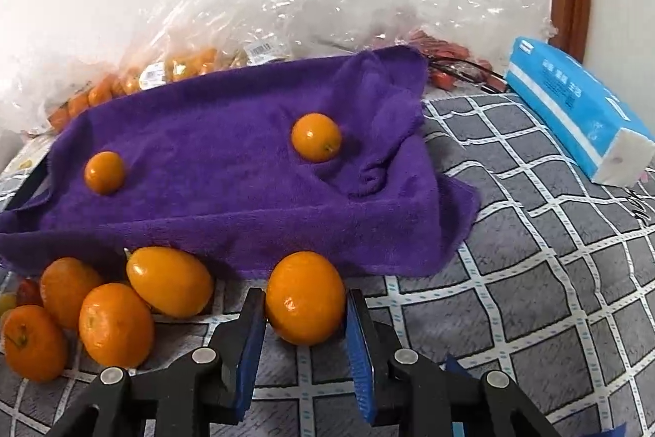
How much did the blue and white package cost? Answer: I can't tell the price of the blue and white package from the photo.
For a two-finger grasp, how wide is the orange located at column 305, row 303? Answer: around 0.029 m
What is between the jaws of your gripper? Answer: A round orange fruit is between my gripper's jaws.
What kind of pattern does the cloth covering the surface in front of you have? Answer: It has a checked pattern of white lines on dark grey.
